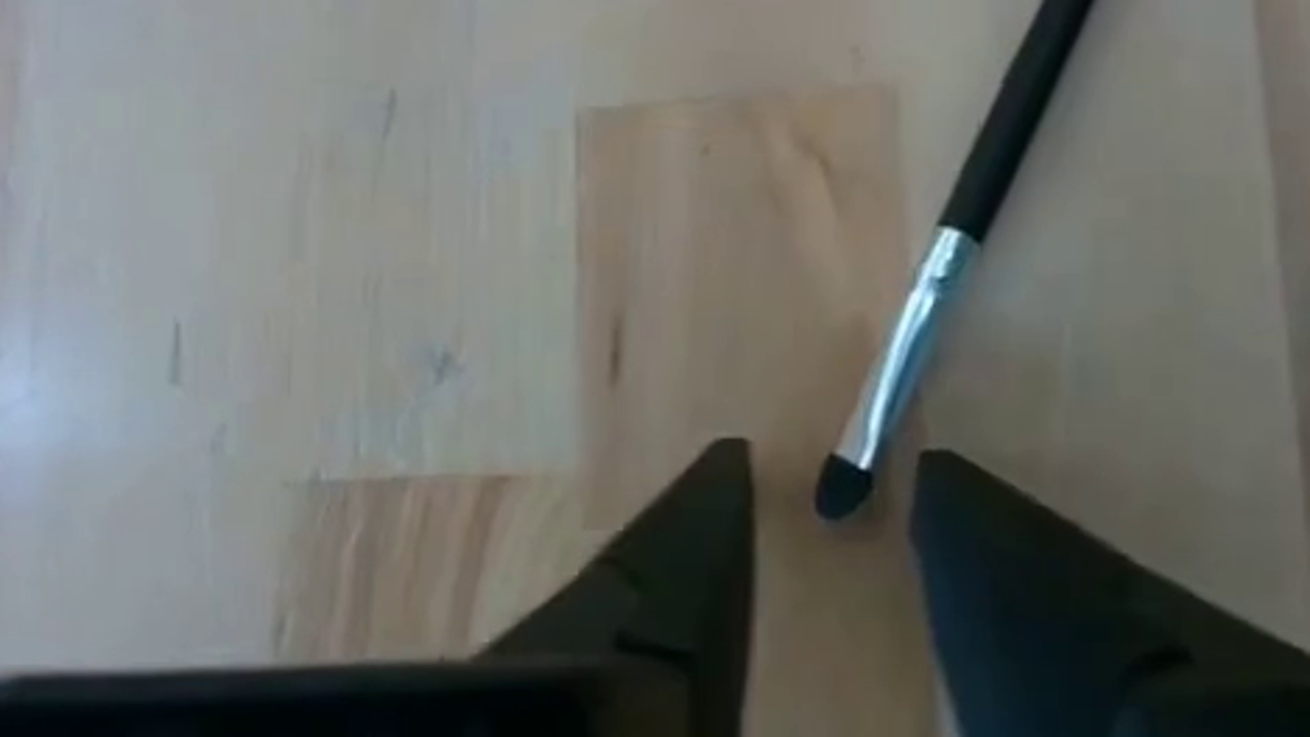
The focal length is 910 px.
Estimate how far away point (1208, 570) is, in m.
0.09
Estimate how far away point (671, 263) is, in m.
0.10
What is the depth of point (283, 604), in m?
0.10
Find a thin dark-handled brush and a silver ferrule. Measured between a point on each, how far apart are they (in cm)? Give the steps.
Thin dark-handled brush: at (990, 168), depth ≈ 9.6 cm
Silver ferrule: at (889, 386), depth ≈ 9.6 cm
Difference across the image ≈ 2.5 cm
Depth difference = 9.6 - 9.6 = 0.0 cm
Straight-line distance = √(difference across the image² + depth difference²) = √(2.5² + 0.0²) = 2.5 cm
